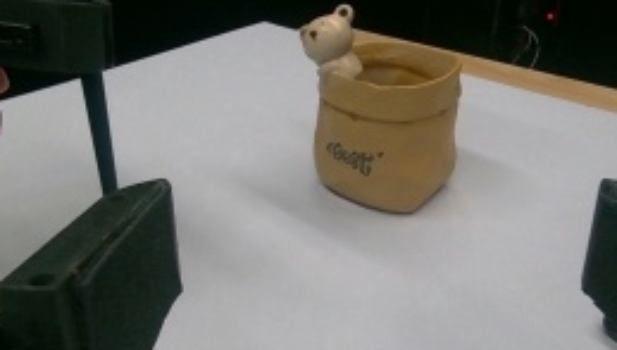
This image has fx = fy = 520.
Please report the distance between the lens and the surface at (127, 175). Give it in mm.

Approx. 353 millimetres

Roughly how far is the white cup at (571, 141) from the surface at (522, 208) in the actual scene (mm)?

Not in view

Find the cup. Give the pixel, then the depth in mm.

(384, 129), 265 millimetres

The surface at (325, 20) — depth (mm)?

Approx. 271 millimetres

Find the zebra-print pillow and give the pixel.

Can't see any zebra-print pillow

